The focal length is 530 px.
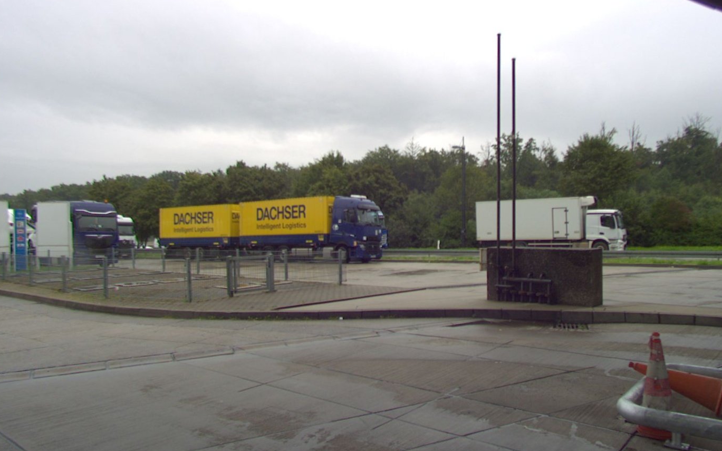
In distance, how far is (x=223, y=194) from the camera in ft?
203

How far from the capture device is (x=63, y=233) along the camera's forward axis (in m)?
23.4

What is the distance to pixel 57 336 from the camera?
8.70 meters

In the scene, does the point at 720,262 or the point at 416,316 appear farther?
the point at 720,262

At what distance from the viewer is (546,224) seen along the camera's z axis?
35.8 metres

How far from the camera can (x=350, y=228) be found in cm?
3067

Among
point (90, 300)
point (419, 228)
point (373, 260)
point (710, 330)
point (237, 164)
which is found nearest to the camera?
point (710, 330)

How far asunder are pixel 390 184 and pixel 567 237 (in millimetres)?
22540

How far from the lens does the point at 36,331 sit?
9.08 metres

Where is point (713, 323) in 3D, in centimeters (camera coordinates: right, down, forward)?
(552, 150, 801)

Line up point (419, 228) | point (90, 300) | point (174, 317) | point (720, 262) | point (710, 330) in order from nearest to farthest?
point (710, 330) < point (174, 317) < point (90, 300) < point (720, 262) < point (419, 228)

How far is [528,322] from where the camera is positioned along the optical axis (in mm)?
9112

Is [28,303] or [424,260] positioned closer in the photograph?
[28,303]

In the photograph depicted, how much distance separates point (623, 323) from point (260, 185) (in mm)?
54639

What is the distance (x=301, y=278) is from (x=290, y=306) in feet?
18.2

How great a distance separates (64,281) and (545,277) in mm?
11937

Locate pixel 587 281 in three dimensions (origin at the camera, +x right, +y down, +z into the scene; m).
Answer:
(4.12, 0.99, 9.37)

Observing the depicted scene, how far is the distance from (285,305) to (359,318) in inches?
75.6

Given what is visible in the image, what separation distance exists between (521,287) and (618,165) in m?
36.5

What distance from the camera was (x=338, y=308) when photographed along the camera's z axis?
988cm

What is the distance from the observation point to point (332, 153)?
58.2m

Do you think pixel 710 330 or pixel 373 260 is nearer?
pixel 710 330

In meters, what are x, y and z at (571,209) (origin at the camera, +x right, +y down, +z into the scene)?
(14.23, -1.08, 35.00)
